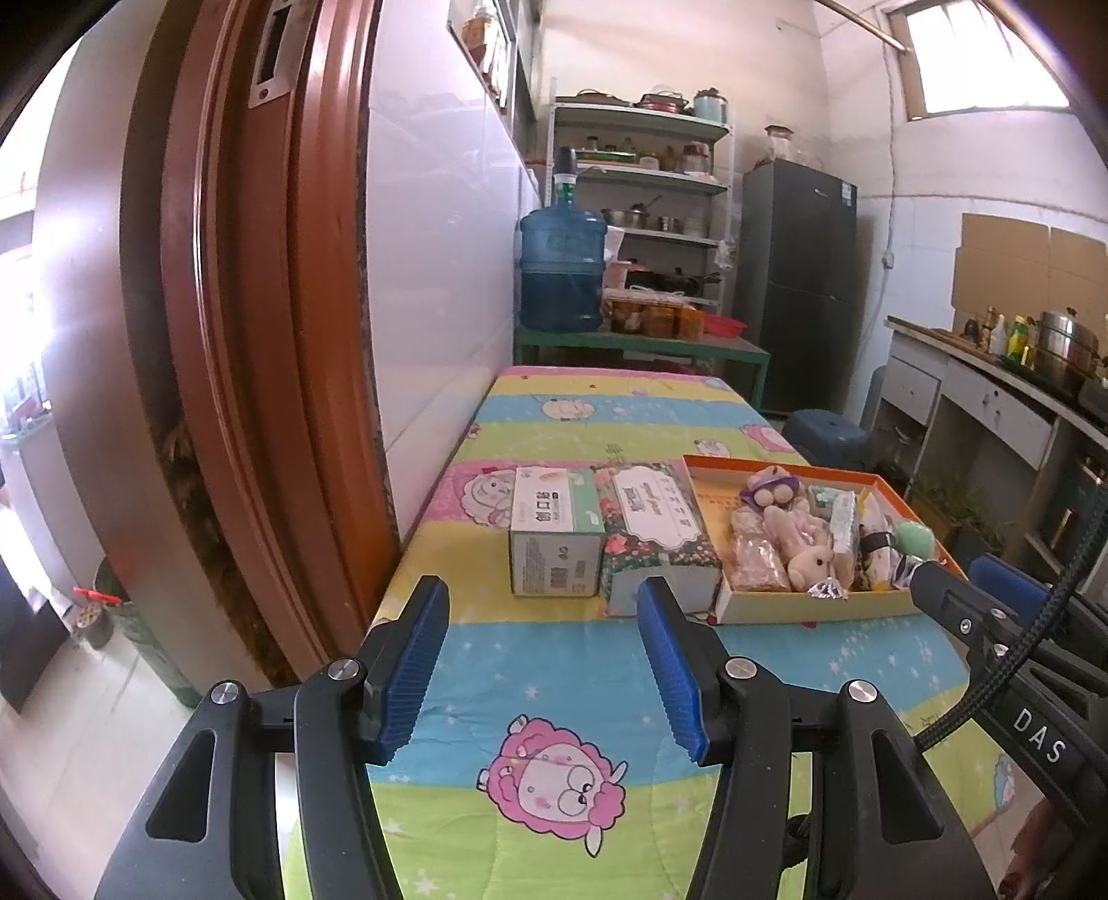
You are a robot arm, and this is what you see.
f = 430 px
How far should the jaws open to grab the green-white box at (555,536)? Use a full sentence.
The green-white box at (555,536) measures 2.6 inches across.

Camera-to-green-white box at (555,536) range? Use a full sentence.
The camera is separated from the green-white box at (555,536) by 11.6 inches.

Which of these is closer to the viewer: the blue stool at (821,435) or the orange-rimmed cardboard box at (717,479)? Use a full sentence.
Comparing how far the blue stool at (821,435) and the orange-rimmed cardboard box at (717,479) are from the camera, the nearer is the orange-rimmed cardboard box.

